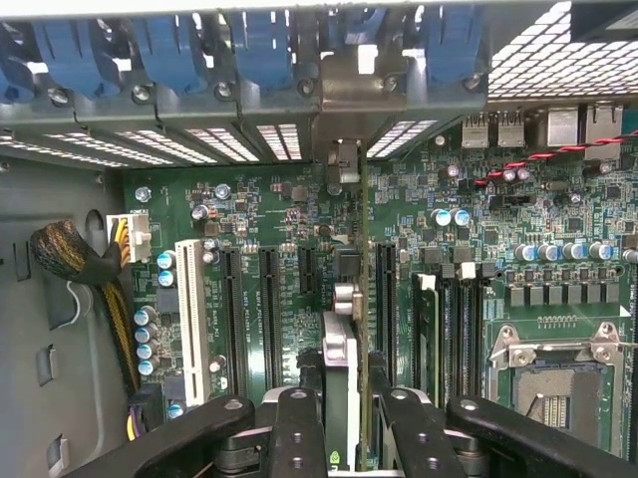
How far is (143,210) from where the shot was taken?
0.21 meters

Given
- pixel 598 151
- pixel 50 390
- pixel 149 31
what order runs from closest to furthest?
pixel 149 31
pixel 50 390
pixel 598 151

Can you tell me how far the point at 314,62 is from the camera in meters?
0.10

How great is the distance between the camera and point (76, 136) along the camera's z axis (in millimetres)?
115

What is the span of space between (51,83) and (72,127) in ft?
0.04

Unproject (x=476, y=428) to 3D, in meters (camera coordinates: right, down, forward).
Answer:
(0.038, 0.044, 0.093)

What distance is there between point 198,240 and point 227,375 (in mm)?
75

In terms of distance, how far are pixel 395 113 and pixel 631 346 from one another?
0.20 m

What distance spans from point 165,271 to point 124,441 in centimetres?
9.4

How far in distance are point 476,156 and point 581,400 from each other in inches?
5.88

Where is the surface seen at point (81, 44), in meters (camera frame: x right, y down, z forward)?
(-0.049, -0.042, 0.081)

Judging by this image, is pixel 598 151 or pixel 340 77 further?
pixel 598 151

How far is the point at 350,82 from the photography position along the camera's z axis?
0.10m

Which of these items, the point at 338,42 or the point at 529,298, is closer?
the point at 338,42

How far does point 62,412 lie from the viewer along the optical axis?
0.528 ft

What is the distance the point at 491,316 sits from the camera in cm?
21.4

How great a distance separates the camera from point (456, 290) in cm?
20.8

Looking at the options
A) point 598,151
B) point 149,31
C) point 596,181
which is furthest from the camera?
point 596,181

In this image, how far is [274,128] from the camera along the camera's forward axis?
0.12m

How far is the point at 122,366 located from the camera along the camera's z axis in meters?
0.21

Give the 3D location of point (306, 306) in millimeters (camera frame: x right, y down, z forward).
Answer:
(-6, 34, 212)

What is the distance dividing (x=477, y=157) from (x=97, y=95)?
17.7cm

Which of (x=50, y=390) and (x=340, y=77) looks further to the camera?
(x=50, y=390)
